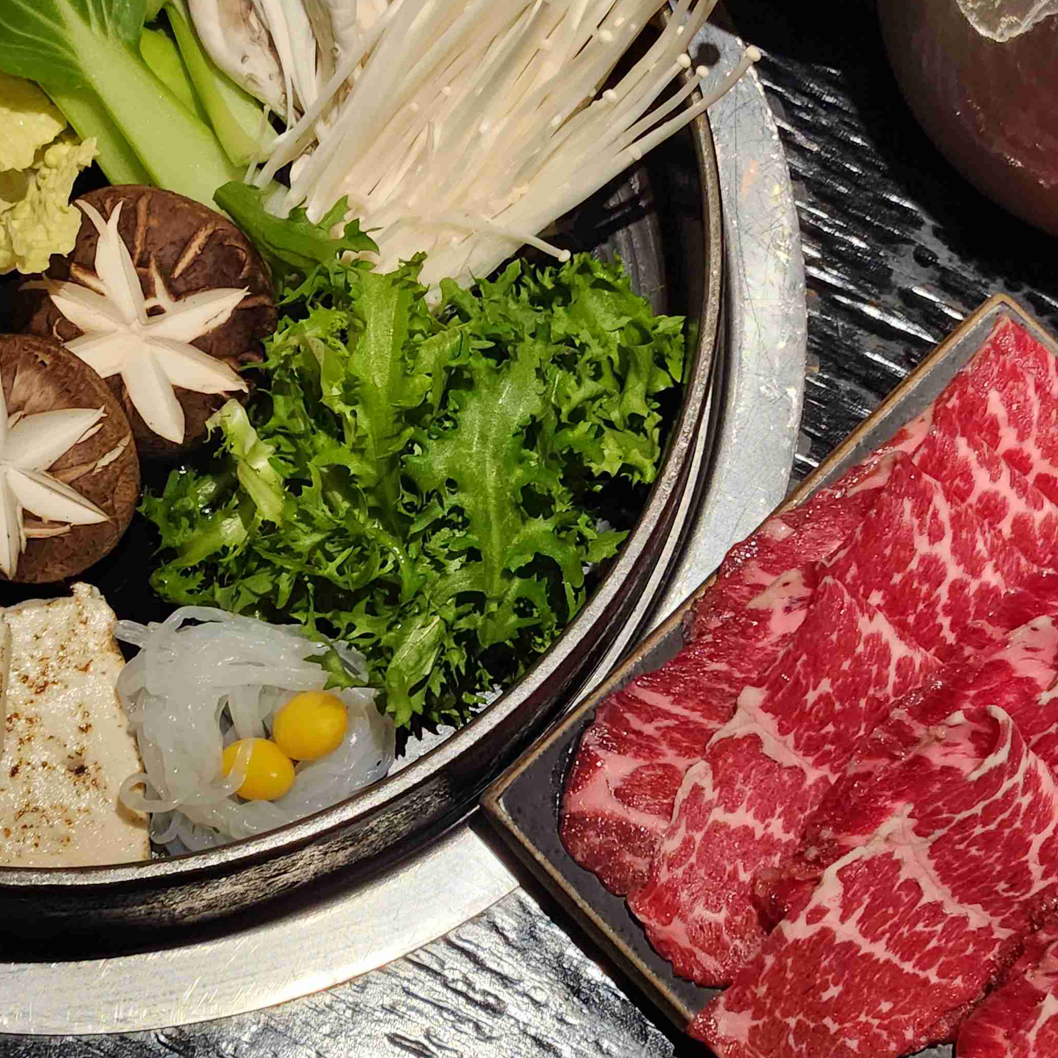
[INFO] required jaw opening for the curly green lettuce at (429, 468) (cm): 12
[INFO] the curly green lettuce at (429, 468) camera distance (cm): 49
